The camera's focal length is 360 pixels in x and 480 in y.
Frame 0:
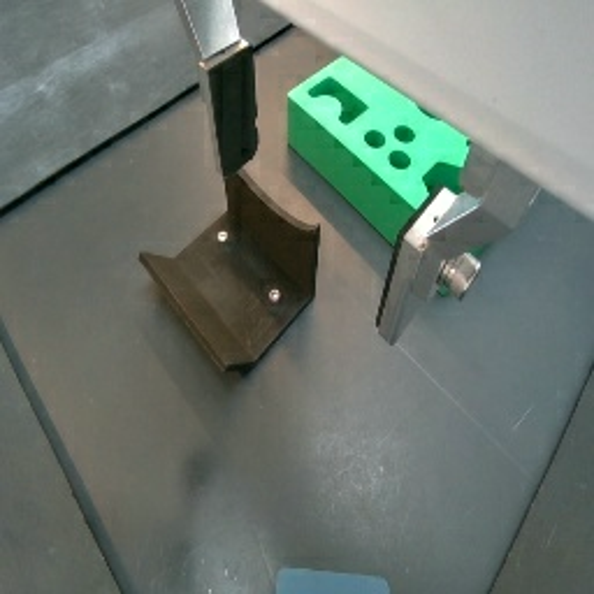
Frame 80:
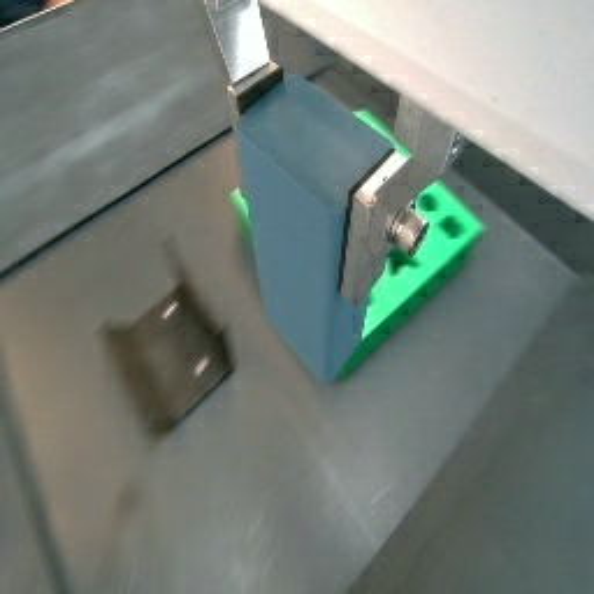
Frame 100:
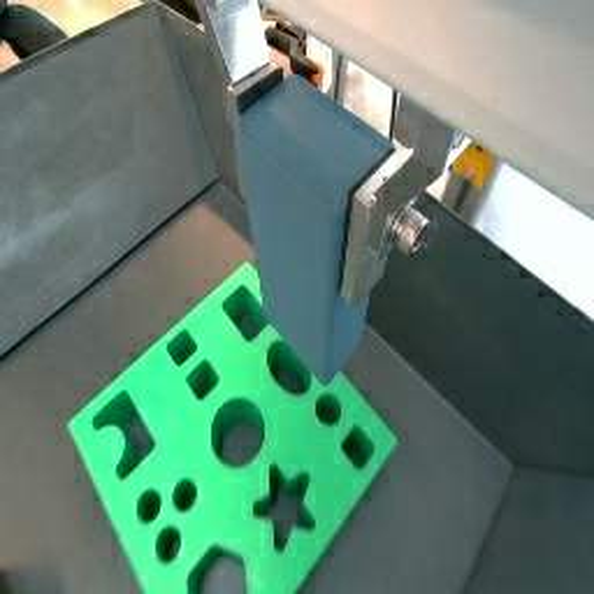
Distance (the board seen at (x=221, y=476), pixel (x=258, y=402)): 6 cm
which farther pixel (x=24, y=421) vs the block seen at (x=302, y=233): Pixel (x=24, y=421)
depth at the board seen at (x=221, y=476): 33 cm
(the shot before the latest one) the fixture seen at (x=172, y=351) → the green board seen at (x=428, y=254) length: 32 cm
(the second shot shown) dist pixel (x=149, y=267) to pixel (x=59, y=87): 24 cm
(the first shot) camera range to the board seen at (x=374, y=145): 38 cm
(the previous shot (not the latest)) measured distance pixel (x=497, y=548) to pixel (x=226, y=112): 57 cm
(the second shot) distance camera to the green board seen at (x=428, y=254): 44 cm
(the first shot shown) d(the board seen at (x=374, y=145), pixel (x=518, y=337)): 20 cm
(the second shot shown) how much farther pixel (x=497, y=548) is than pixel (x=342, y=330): 12 cm
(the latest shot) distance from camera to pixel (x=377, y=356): 45 cm
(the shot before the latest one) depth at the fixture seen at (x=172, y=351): 44 cm
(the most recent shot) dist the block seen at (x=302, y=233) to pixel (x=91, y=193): 45 cm
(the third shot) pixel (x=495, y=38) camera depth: 6 cm
